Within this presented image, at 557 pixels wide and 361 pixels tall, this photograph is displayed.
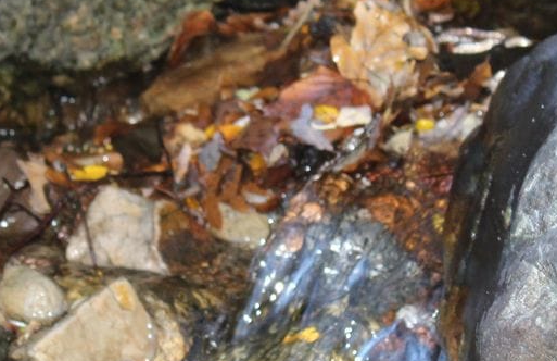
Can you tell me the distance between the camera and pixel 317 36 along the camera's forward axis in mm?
5187

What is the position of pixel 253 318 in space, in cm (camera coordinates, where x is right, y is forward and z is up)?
(-8, 426, -47)

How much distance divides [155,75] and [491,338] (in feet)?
8.48

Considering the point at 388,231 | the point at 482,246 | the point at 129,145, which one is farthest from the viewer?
the point at 129,145

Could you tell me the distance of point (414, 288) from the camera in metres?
4.07

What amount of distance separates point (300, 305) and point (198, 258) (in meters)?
0.49

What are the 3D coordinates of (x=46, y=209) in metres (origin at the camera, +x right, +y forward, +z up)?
(-0.88, 4.76, -0.11)

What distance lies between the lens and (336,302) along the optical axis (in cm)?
419

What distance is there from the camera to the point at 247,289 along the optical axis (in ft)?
14.4

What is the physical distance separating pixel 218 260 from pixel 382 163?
680 mm

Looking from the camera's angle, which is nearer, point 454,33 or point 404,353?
point 404,353

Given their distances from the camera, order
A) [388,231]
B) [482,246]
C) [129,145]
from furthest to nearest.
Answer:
1. [129,145]
2. [388,231]
3. [482,246]

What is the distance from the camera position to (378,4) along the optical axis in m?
5.22

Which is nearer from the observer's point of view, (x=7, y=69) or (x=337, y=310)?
(x=337, y=310)

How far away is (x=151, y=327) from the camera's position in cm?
415

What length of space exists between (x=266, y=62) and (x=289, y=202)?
2.56ft

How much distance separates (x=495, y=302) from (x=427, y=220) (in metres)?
1.19

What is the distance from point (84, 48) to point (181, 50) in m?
0.40

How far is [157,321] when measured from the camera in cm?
419

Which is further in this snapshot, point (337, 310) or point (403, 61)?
point (403, 61)

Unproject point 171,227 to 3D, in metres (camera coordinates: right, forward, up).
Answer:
(-0.40, 4.62, -0.17)

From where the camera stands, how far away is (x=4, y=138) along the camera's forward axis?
5152 mm

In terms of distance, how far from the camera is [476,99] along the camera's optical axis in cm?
476
